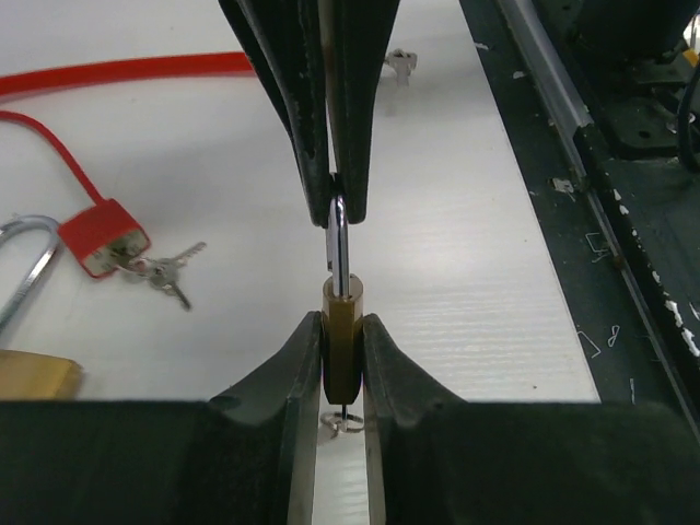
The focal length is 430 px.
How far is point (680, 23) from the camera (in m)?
0.248
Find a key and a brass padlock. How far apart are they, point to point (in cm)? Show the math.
Key: at (164, 273), depth ≈ 21.3 cm
Brass padlock: at (341, 354), depth ≈ 12.0 cm
Offset across the image ≈ 9.4 cm
Depth offset = 21.3 − 12.0 = 9.3 cm
Distance = √(offset across the image² + depth offset²) = √(9.4² + 9.3²) = 13.2 cm
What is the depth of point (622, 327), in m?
0.205
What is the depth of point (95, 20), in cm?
36.6
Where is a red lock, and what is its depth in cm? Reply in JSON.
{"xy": [103, 232], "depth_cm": 21.0}
